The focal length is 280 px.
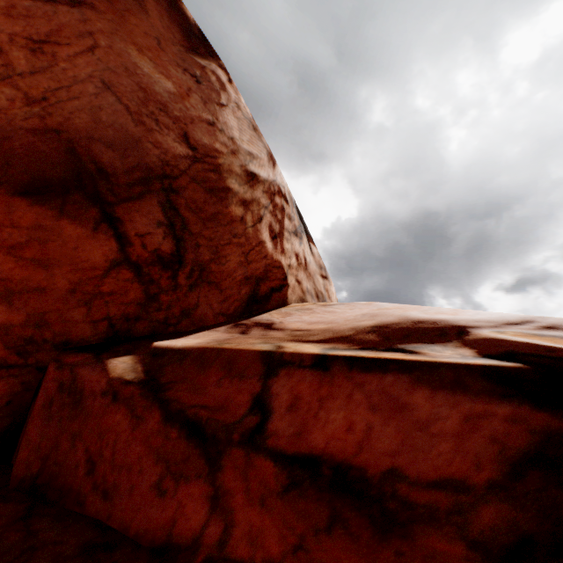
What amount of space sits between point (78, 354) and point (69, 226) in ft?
7.11

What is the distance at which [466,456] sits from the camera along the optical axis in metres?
2.34

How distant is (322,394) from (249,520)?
4.38 feet

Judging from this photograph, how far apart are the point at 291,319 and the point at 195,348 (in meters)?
2.28

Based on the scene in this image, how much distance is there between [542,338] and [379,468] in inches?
97.4

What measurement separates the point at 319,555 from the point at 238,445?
1.20 m

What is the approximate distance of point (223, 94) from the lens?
720 cm

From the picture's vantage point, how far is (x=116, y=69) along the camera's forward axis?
18.3 feet

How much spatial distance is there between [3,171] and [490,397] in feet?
23.6

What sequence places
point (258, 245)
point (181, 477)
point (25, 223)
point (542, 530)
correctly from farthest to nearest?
point (258, 245) > point (25, 223) > point (181, 477) > point (542, 530)

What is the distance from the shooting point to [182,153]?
5.69 metres

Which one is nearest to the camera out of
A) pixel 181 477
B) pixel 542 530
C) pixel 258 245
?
pixel 542 530

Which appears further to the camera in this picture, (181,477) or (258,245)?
(258,245)

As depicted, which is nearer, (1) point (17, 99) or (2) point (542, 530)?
(2) point (542, 530)

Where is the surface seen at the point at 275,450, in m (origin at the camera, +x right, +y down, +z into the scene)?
(-0.06, 1.78, 2.96)

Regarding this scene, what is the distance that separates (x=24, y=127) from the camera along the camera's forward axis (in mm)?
4703

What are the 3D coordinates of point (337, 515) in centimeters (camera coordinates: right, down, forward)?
(48, 201, 241)

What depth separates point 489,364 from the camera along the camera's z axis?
272 centimetres

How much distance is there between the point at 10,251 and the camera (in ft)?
14.7

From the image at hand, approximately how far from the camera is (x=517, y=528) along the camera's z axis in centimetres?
198

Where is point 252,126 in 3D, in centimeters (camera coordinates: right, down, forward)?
(-78, -423, 766)

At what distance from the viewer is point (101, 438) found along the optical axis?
11.7ft

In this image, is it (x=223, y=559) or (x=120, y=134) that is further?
(x=120, y=134)
